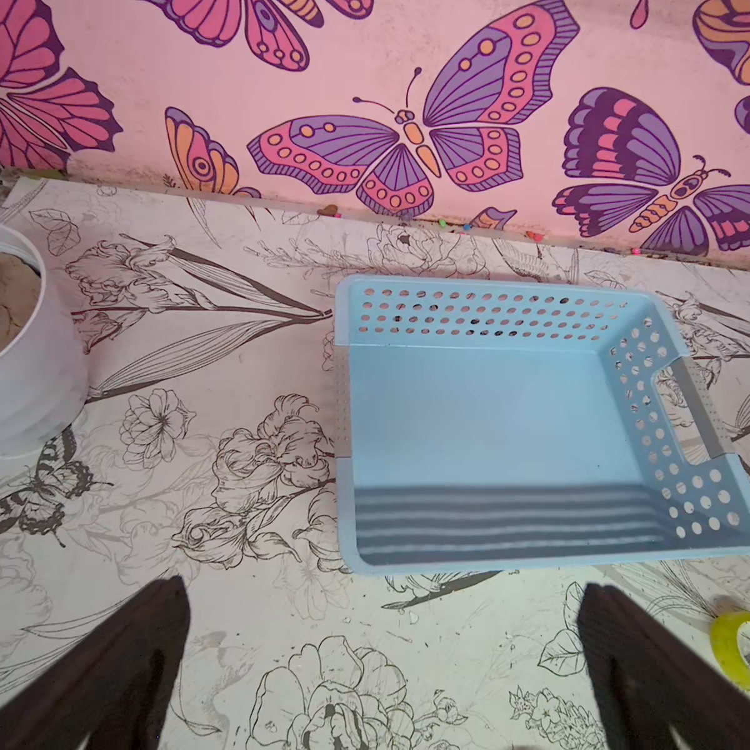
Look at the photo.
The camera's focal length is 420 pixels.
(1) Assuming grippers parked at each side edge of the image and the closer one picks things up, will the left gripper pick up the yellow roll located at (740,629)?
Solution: no
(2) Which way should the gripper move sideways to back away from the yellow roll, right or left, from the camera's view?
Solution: left
